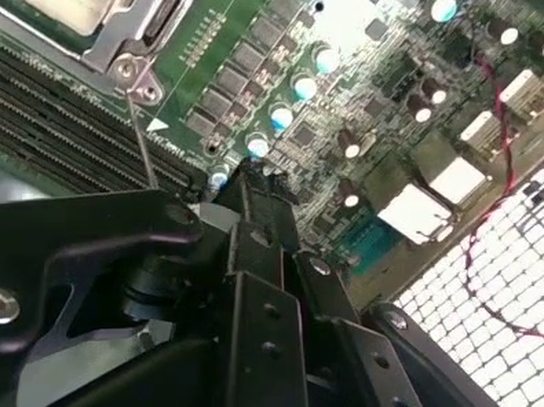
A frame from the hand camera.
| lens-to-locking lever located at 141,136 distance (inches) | 8.3 |
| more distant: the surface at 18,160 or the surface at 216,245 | surface at 18,160 |
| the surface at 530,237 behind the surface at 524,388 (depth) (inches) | 1.1 |
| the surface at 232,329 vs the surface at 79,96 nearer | surface at 232,329 |
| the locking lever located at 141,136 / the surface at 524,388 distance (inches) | 6.0 |
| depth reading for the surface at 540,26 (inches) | 8.0 |
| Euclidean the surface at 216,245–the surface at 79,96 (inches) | 4.5 |
